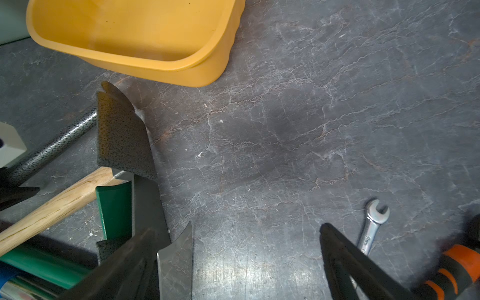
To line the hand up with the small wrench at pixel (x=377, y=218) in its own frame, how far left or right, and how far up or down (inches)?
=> To center the small wrench at pixel (x=377, y=218) on the tool axis, the gripper moves 5.5 inches to the right and 1.9 inches down.
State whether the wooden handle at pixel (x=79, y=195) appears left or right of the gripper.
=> Left, that's it.
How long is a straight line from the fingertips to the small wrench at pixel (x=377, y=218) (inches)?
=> I estimate 6.3 inches.
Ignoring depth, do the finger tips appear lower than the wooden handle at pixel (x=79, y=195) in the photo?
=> Yes.
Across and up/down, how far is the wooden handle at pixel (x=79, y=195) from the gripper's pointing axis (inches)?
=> It's 7.2 inches to the left and 1.9 inches down.
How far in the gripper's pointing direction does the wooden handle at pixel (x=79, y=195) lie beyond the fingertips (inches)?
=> The wooden handle at pixel (x=79, y=195): 3.4 inches.
